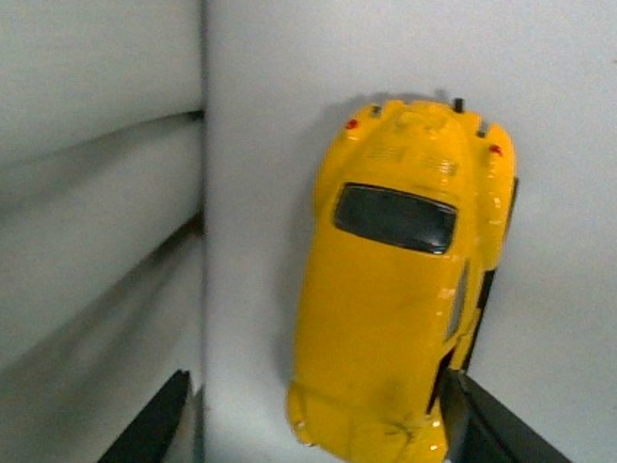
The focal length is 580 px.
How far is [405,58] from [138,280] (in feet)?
0.29

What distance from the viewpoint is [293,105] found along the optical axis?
0.532 ft

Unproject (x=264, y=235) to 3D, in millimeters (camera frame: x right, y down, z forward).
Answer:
(-14, 1, 178)

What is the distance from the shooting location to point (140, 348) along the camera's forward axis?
0.499ft

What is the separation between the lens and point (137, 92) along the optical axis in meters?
0.13

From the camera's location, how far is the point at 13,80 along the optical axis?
87 millimetres

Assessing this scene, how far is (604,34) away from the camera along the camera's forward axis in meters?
0.13

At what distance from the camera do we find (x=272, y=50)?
159mm

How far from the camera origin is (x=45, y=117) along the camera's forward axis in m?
0.10

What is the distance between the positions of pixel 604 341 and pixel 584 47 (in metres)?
0.07

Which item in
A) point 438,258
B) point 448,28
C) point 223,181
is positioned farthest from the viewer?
point 223,181

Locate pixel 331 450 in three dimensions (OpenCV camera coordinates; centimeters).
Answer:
(0.6, 5.6, 14.7)

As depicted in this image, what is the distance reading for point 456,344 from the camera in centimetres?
12.9

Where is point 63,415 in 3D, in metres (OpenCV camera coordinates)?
(-0.054, 0.041, 0.122)

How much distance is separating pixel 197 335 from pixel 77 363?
63 millimetres

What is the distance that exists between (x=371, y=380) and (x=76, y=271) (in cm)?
6.9

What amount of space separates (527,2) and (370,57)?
3.7 cm

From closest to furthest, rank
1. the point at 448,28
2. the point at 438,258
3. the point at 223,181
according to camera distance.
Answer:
the point at 438,258 < the point at 448,28 < the point at 223,181

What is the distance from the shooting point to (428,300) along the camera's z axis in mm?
122

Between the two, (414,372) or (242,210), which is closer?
(414,372)

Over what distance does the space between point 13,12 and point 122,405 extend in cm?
9.6

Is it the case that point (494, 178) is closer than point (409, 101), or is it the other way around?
point (494, 178)

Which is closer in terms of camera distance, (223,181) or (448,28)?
(448,28)
